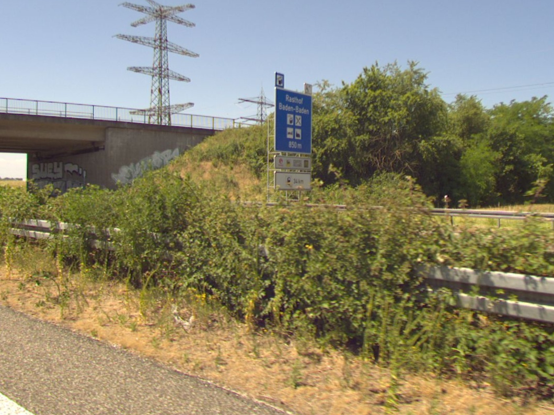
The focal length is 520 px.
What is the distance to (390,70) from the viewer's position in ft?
162

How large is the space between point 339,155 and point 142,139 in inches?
706

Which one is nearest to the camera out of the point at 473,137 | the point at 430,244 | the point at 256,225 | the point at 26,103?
the point at 430,244

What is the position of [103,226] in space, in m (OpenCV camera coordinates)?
(-2.36, 0.25, 7.07)

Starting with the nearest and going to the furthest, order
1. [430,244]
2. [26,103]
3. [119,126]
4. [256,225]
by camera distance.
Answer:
[430,244], [256,225], [26,103], [119,126]

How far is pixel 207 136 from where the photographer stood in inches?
1962

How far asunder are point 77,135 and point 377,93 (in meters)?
26.4

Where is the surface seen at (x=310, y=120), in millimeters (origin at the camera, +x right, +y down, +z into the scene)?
(2109, -5329, 32647)

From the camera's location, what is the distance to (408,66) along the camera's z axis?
46081 mm

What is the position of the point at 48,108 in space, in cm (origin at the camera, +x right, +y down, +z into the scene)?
(-1929, -815, 4322)

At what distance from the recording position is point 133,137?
152 feet

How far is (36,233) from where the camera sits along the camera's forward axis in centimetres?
840

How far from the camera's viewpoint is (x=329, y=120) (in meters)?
41.7

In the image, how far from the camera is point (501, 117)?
65.2m

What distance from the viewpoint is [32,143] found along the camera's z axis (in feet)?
152

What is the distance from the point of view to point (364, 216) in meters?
4.40

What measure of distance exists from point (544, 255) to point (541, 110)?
73.0 metres

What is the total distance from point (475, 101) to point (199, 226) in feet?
173

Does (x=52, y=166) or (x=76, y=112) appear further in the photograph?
(x=52, y=166)

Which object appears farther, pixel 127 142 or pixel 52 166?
pixel 52 166

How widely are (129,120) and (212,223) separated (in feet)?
142

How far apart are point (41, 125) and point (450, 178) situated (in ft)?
120

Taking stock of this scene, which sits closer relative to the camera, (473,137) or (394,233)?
(394,233)
